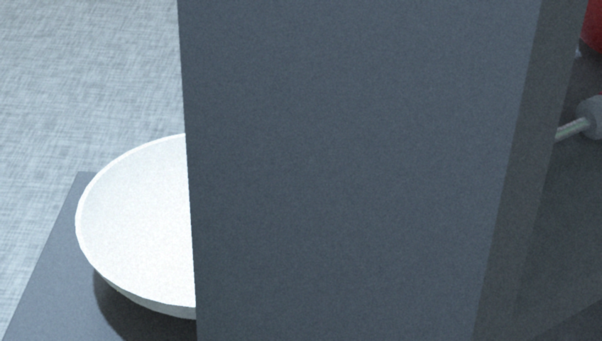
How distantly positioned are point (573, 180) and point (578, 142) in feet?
0.083

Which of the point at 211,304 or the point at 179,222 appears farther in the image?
the point at 179,222

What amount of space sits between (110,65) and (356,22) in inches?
77.06

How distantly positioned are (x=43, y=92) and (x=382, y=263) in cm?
186.8

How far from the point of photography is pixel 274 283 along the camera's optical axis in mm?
387

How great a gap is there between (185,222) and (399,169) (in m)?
0.379

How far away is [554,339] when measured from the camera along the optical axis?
0.548 m

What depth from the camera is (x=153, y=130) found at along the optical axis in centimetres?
195.9

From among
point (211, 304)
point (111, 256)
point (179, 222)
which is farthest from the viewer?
point (179, 222)

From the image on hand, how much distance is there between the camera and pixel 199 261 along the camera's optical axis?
45.5cm

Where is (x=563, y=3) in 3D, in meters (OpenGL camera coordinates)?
(0.061, 0.039, -0.213)

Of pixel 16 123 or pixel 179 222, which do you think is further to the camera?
pixel 16 123

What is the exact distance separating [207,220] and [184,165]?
0.750ft

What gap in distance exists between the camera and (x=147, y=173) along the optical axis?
63.9cm

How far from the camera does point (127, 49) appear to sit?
2221 mm

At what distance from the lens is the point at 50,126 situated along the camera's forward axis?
196.1 cm

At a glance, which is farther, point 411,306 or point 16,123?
point 16,123

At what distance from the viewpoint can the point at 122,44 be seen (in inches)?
88.16

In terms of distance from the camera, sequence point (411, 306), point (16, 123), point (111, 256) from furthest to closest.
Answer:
point (16, 123) > point (111, 256) > point (411, 306)

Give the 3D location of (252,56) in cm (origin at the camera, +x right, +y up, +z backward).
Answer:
(-1.8, 4.2, -33.5)

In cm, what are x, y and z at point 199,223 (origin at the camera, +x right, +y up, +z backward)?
(-4.8, -2.5, -43.8)

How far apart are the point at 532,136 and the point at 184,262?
1.326ft

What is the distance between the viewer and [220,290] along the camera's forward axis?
0.444m
